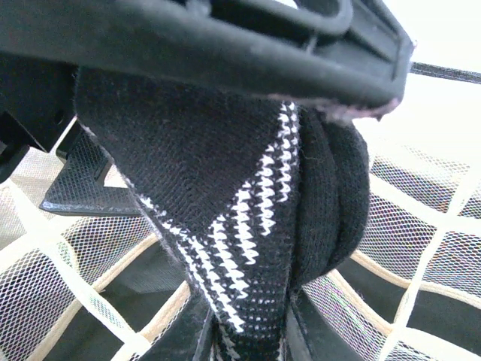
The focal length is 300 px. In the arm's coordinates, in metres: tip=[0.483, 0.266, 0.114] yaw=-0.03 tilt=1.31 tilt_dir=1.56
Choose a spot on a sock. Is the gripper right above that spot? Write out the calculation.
Sock: at (226, 189)
Going straight down, the gripper lands at: (249, 288)
Error right in the image: about -0.002 m
Error up in the image: about -0.005 m (as if seen from straight overhead; perspective puts the point's pixel above the landing spot)
Image right, in the arm's axes = (cos(yaw), sin(yaw)) = (cos(-0.03), sin(-0.03)) = (1.000, -0.030)
Image up, in the arm's axes = (-sin(yaw), cos(yaw)) = (0.030, 1.000)
Move = error right * image right + error up * image up = -0.002 * (1.000, -0.030) + (-0.005) * (0.030, 1.000) = (-0.002, -0.005) m
New position = tip + move = (0.483, 0.266) + (-0.002, -0.005) = (0.481, 0.261) m
Distance to move = sqrt((-0.002)^2 + (-0.005)^2) = 0.005 m
Lined up (within 0.02 m)? 0.005 < 0.02, so yes
